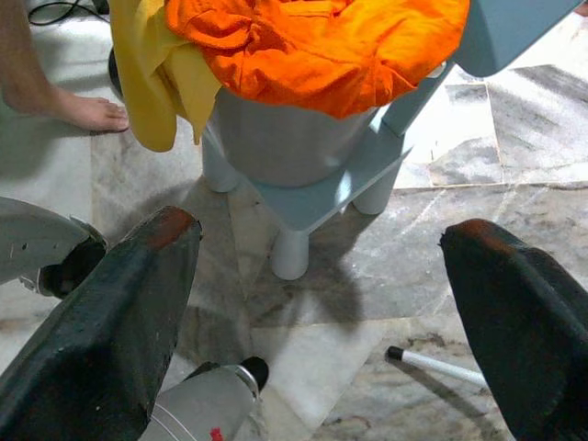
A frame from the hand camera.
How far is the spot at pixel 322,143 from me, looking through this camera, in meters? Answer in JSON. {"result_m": 0.461}
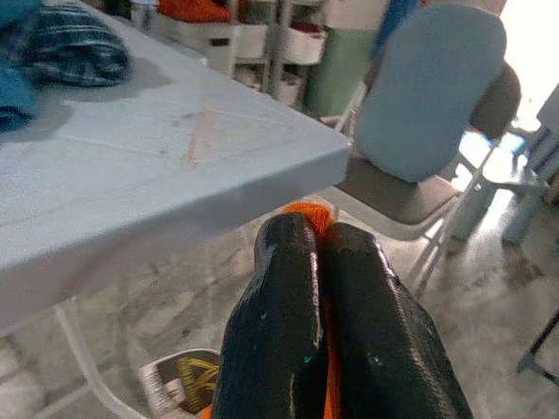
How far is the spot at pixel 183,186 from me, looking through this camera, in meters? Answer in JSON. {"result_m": 0.286}
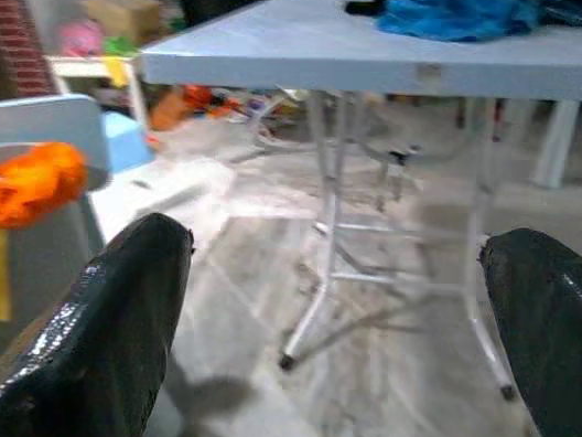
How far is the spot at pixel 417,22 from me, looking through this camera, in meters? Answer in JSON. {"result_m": 0.620}
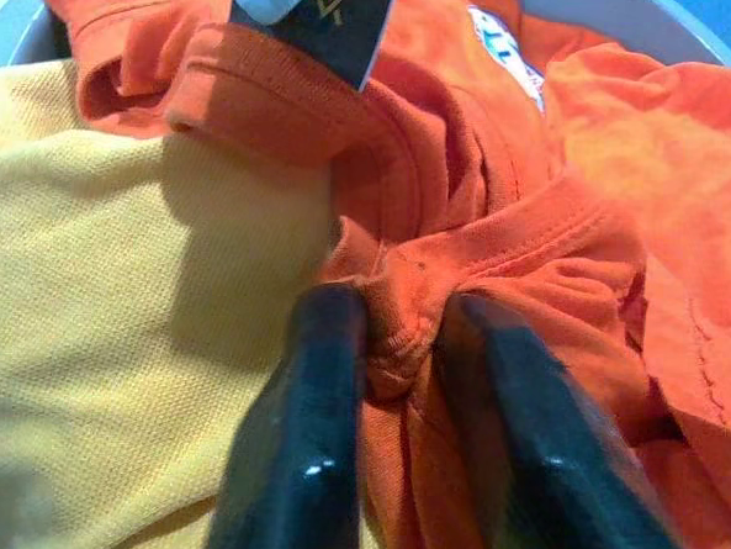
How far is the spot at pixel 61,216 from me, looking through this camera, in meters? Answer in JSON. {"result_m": 0.102}
